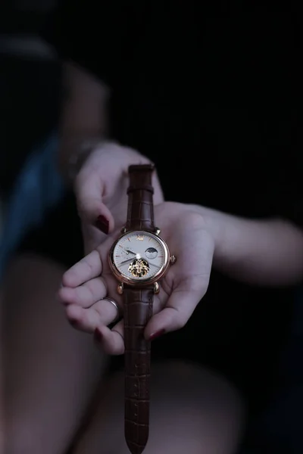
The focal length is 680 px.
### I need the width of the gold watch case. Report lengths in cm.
4.1 cm.

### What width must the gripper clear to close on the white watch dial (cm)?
3.4 cm.

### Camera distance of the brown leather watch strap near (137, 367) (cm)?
43.6 cm.

